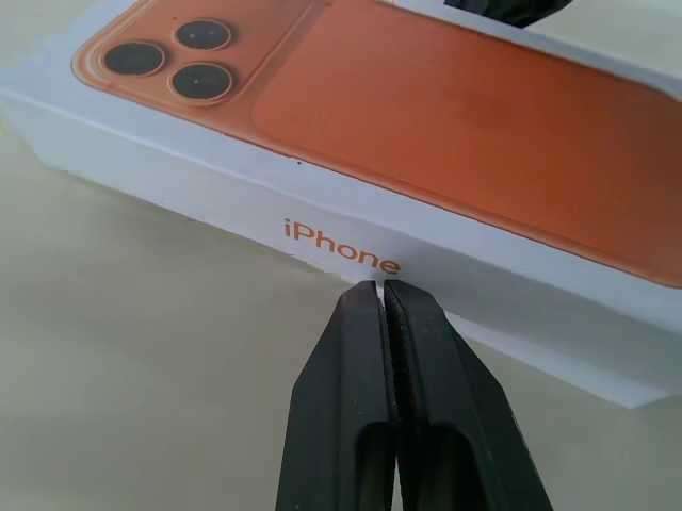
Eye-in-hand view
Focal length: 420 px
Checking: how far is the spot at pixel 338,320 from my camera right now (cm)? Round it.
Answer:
Maybe 8 cm.
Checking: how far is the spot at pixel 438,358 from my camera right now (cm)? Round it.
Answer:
Maybe 7 cm.
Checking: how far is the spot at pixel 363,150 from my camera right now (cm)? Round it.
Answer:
Maybe 9 cm.
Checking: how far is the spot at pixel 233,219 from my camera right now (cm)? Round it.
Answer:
Maybe 10 cm.
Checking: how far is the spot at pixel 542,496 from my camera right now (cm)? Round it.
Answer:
Maybe 5 cm.
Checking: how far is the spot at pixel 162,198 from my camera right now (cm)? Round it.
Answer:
Maybe 11 cm.
